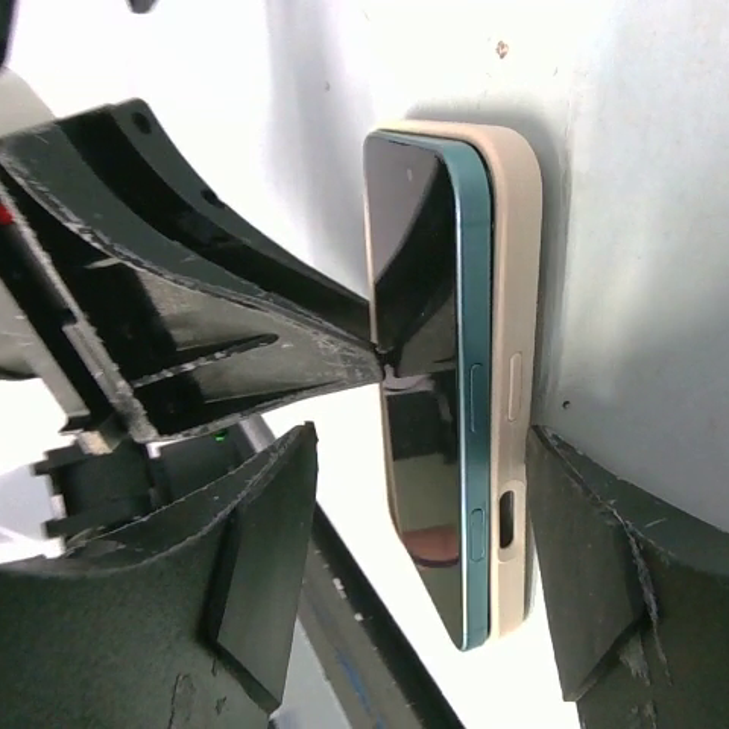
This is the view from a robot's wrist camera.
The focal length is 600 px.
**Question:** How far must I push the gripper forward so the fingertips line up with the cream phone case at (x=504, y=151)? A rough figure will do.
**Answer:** 0.03 m.

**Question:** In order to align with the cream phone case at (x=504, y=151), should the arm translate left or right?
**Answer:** Right.

